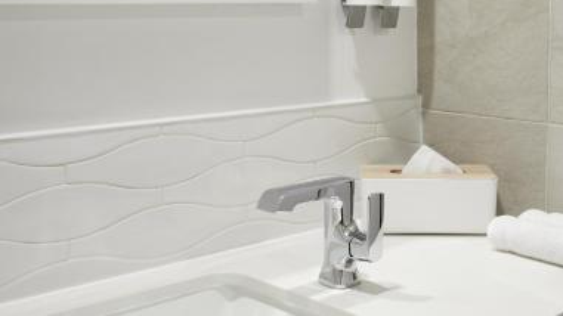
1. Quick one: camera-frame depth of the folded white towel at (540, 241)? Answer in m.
around 1.82 meters
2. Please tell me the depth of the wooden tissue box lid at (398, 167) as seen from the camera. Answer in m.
around 2.04 meters
